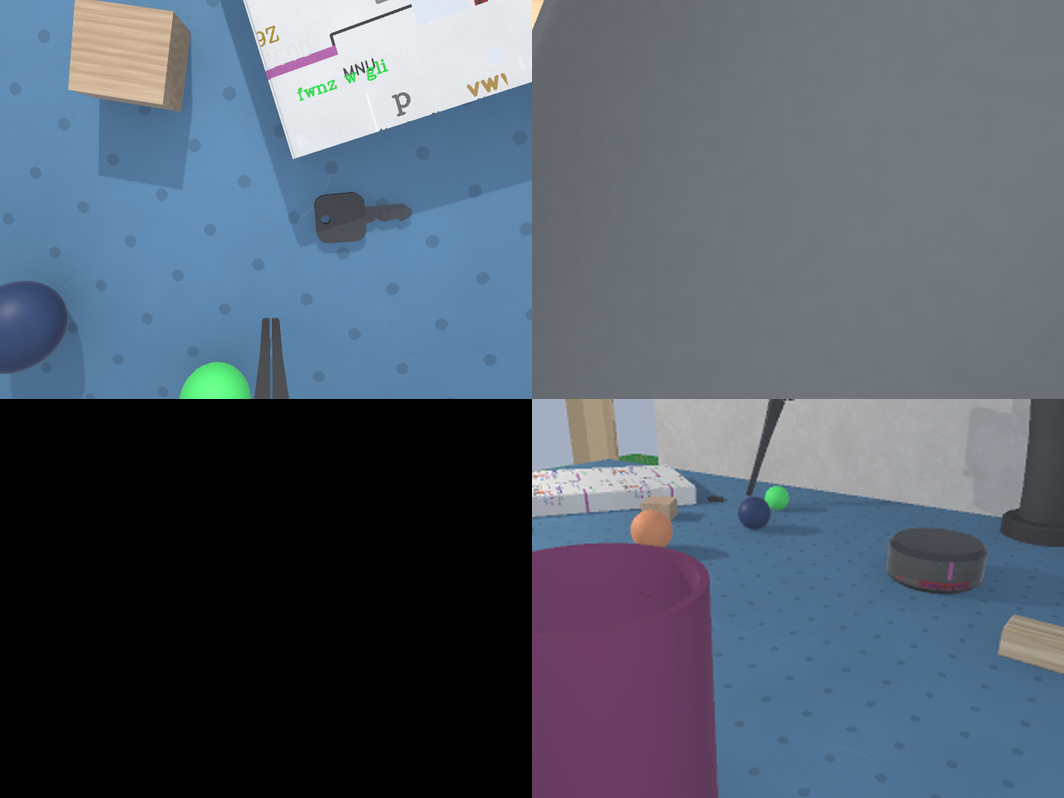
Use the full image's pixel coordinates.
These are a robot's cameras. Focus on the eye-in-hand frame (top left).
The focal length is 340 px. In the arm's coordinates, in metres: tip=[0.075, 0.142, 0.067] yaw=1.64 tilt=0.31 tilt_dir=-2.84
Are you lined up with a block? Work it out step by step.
Block: pixel (129, 54)
Going straight down, the gripper lands at: (272, 309)
Error right in the image: about -0.050 m
Error up in the image: about 0.107 m
Image right, in the arm's axes = (cos(yaw), sin(yaw)) = (cos(1.64), sin(1.64)) = (-0.069, 0.998)
Image up, in the arm's axes = (-sin(yaw), cos(yaw)) = (-0.998, -0.069)
Move = error right * image right + error up * image up = -0.050 * (-0.069, 0.998) + 0.107 * (-0.998, -0.069) = (-0.103, -0.057) m
New position = tip + move = (0.075, 0.142) + (-0.103, -0.057) = (-0.028, 0.085) m
Distance to move = sqrt((-0.103)^2 + (-0.057)^2) = 0.118 m
Lined up (within 0.02 m)? 0.118 >= 0.02, so no
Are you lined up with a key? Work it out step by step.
Key: pixel (351, 216)
Going straight down, the gripper lands at: (272, 309)
Error right in the image: about 0.034 m
Error up in the image: about 0.044 m
Image right, in the arm's axes = (cos(yaw), sin(yaw)) = (cos(1.64), sin(1.64)) = (-0.069, 0.998)
Image up, in the arm's axes = (-sin(yaw), cos(yaw)) = (-0.998, -0.069)
Move = error right * image right + error up * image up = 0.034 * (-0.069, 0.998) + 0.044 * (-0.998, -0.069) = (-0.046, 0.031) m
New position = tip + move = (0.075, 0.142) + (-0.046, 0.031) = (0.029, 0.173) m
Distance to move = sqrt((-0.046)^2 + 0.031^2) = 0.055 m
Lined up (within 0.02 m)? 0.055 >= 0.02, so no
